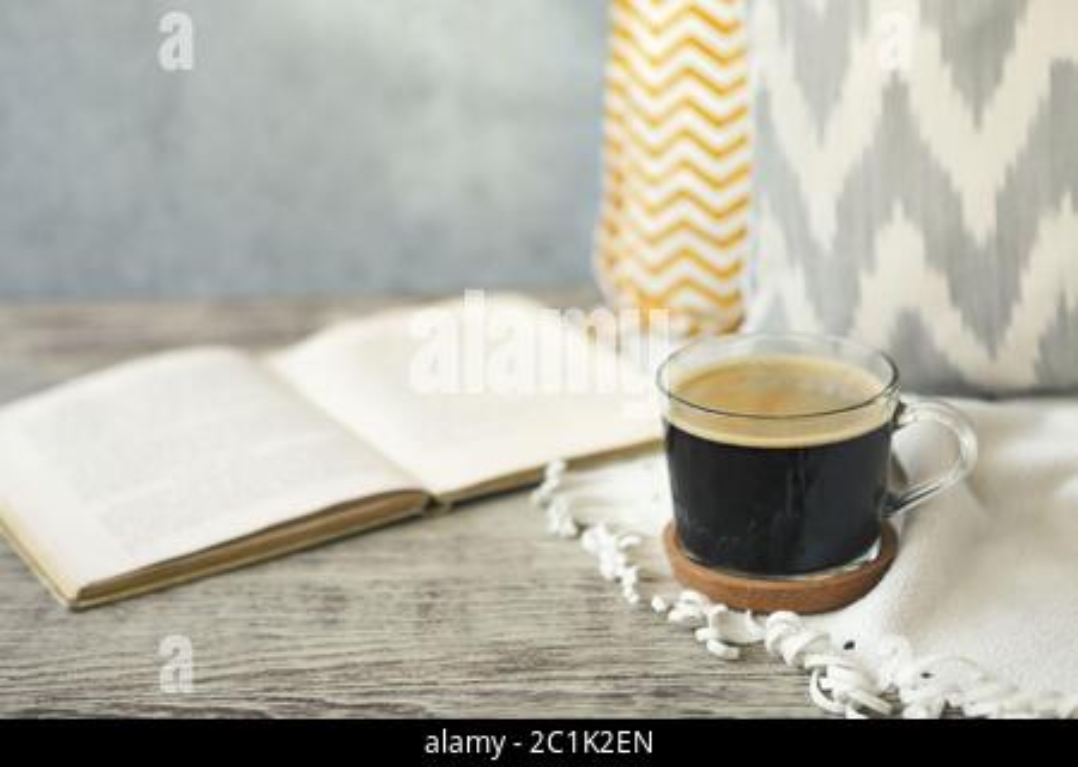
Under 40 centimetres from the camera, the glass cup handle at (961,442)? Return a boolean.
False
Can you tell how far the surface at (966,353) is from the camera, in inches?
Looks like 36.1 inches.
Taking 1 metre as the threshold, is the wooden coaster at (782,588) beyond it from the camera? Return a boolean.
False
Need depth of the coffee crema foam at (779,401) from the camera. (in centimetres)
83.4 centimetres.
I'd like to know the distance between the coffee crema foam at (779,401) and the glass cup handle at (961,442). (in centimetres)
Just about 6.8 centimetres.
